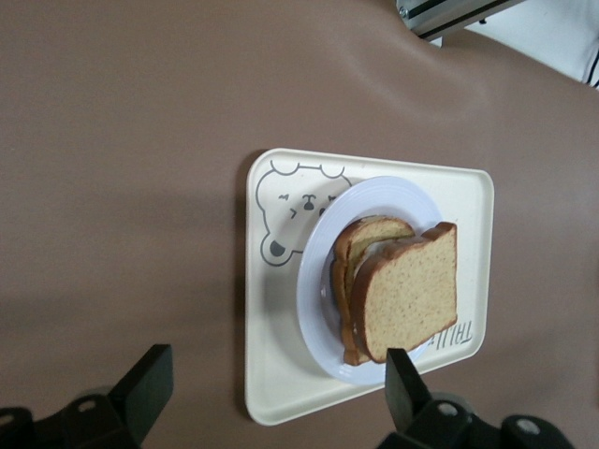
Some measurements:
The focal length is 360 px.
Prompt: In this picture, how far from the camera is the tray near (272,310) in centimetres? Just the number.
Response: 35.5

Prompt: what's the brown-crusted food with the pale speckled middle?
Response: it's sliced bread.

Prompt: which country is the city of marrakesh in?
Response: marrakesh is in morocco.

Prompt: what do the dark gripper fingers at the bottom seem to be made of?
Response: black plastic or metal

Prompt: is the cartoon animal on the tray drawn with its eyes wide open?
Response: no, its eyes are just short little lines, as if they're shut.

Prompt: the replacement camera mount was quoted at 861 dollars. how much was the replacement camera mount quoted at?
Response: it was quoted at 861 dollars.

